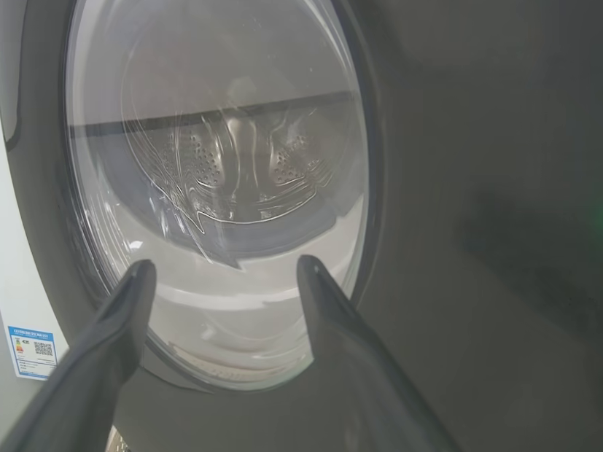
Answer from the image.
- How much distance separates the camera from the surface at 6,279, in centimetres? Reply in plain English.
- Looking through the camera, the surface at 6,279 is about 41.4 cm away.
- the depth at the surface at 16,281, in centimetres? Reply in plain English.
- Seen from the camera, the surface at 16,281 lies at a depth of 41.6 cm.
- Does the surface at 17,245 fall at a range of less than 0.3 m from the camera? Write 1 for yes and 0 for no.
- 0
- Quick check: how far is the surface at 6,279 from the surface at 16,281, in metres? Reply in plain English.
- The distance from the surface at 6,279 to the surface at 16,281 is 0.014 m.
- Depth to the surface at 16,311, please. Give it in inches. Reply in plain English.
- The surface at 16,311 has a depth from the camera of 17.3 in.
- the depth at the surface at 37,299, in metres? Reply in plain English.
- The range from the camera to the surface at 37,299 is 0.435 m.
